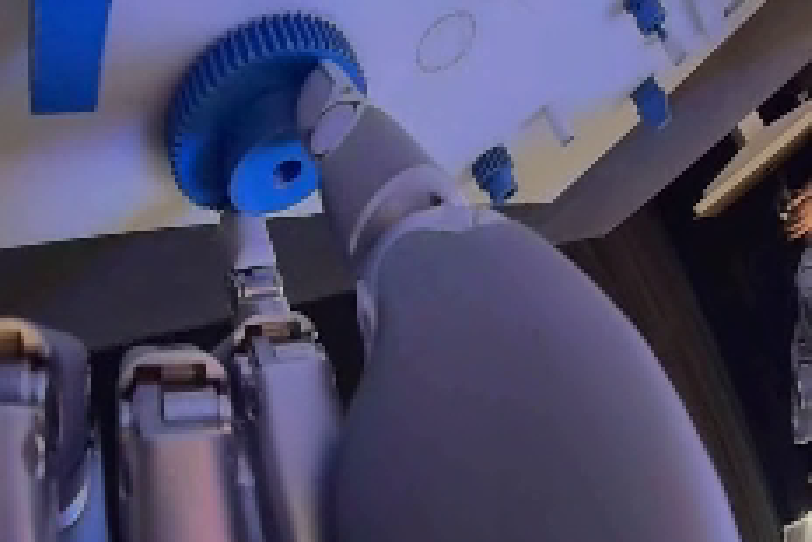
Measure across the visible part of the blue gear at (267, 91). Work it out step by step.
Physical span ≈ 5.5 cm
Endpoints: (213, 208), (304, 14)
Span in pixels = √((304 - 213)² + (208 - 14)²) = 214 px
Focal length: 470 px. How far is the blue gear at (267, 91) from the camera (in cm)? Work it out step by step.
Depth = focal length × physical span / span in pixels = 470 × 5.5 / 214 = 12.1 cm
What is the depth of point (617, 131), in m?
0.31
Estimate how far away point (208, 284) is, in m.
0.22
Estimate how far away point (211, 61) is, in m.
0.11
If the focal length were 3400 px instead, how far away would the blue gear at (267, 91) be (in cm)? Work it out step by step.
Depth = focal length × physical span / span in pixels = 3400 × 5.5 / 214 = 87.4 cm
